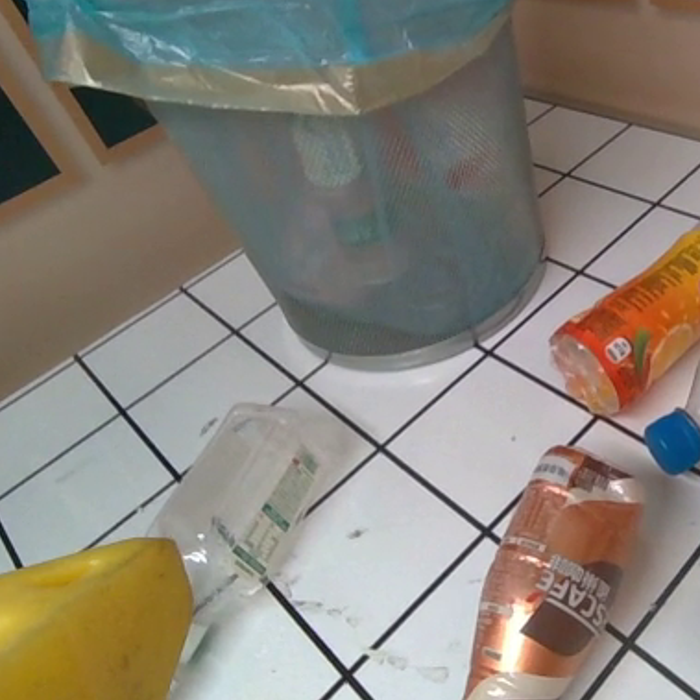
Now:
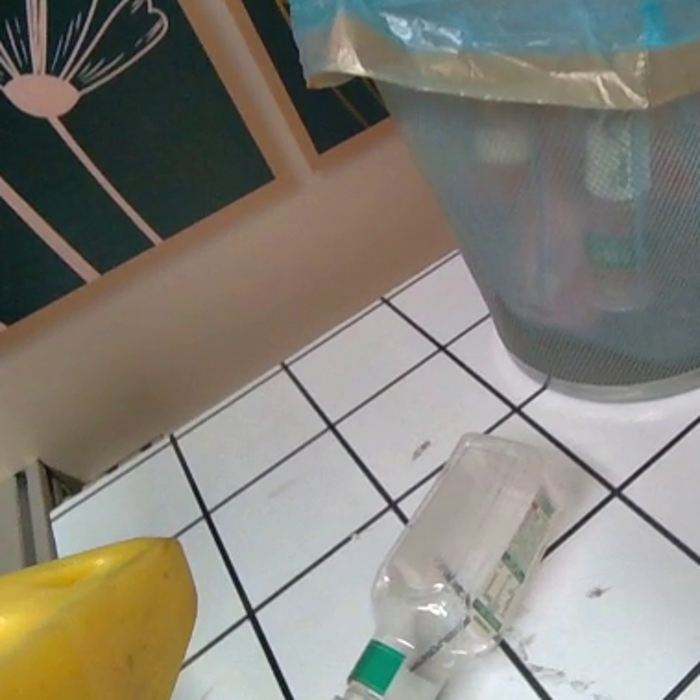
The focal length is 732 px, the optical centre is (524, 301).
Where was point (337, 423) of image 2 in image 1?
[128, 409]
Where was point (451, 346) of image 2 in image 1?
[244, 329]
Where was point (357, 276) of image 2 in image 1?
[158, 267]
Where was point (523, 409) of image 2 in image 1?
[305, 382]
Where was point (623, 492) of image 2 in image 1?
[387, 447]
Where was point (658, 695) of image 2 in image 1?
[399, 611]
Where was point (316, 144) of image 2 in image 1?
[104, 139]
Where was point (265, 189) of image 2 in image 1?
[48, 183]
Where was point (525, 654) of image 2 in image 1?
[290, 592]
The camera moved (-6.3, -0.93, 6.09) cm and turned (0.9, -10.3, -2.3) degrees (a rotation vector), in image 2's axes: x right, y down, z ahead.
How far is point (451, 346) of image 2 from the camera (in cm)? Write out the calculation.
Match in image 1: (244, 329)
Lens distortion: small
Corrected for the turn = (244, 329) rotated by (-0.9, 10.3, 2.3) degrees = (385, 331)
Parallax in x = 385 - 451 = -66 px
Pixels from centre = 385 - 524 = -139 px
Depth = (focal length * move right - pixels from centre * move ahead) / parallax = (732 * (-6.3) - (-139) * 6.09) / (-66) = (-4611.6 - (-846.51)) / (-66) = -3765.09 / (-66) = 57.0 cm
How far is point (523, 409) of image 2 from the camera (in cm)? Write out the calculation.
Match in image 1: (305, 382)
Lens distortion: small
Corrected for the turn = (305, 382) rotated by (-0.9, 10.3, 2.3) degrees = (439, 385)
Parallax in x = 439 - 523 = -84 px
Pixels from centre = 439 - 524 = -85 px
Depth = (focal length * move right - pixels from centre * move ahead) / parallax = (732 * (-6.3) - (-85) * 6.09) / (-84) = (-4611.6 - (-517.65)) / (-84) = -4093.95 / (-84) = 48.7 cm
